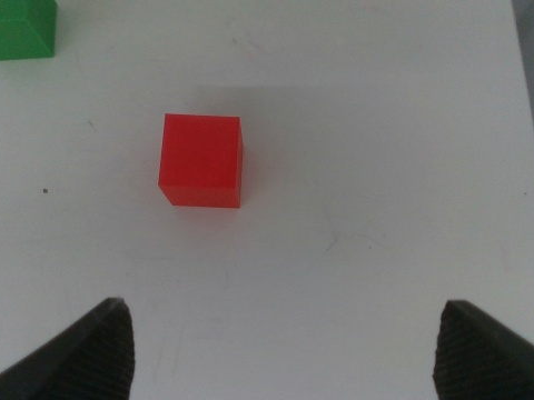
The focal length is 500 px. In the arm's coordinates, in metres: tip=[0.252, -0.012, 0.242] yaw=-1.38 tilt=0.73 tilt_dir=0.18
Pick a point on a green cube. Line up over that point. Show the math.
Green cube: pixel (8, 26)
Where the gripper would land: (264, 378)
Offset right in the image ≈ -0.189 m
Offset up in the image ≈ 0.241 m
Image right, in the arm's axes = (cos(yaw), sin(yaw)) = (cos(-1.38), sin(-1.38)) = (0.190, -0.982)
Image up, in the arm's axes = (-sin(yaw), cos(yaw)) = (0.982, 0.190)
Move = offset right × image right + offset up × image up = -0.189 × (0.190, -0.982) + 0.241 × (0.982, 0.190) = (0.201, 0.231) m
New position = tip + move = (0.252, -0.012) + (0.201, 0.231) = (0.453, 0.219) m
Distance to move = √(0.201² + 0.231²) = 0.306 m
Lined up already (within 0.02 m)? 0.306 ≥ 0.02, so no
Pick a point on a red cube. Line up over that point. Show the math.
Red cube: pixel (200, 155)
Where the gripper would land: (264, 378)
Offset right in the image ≈ -0.042 m
Offset up in the image ≈ 0.133 m
Image right, in the arm's axes = (cos(yaw), sin(yaw)) = (cos(-1.38), sin(-1.38)) = (0.190, -0.982)
Image up, in the arm's axes = (-sin(yaw), cos(yaw)) = (0.982, 0.190)
Move = offset right × image right + offset up × image up = -0.042 × (0.190, -0.982) + 0.133 × (0.982, 0.190) = (0.123, 0.067) m
New position = tip + move = (0.252, -0.012) + (0.123, 0.067) = (0.375, 0.055) m
Distance to move = √(0.123² + 0.067²) = 0.140 m
Lined up already (within 0.02 m)? 0.140 ≥ 0.02, so no
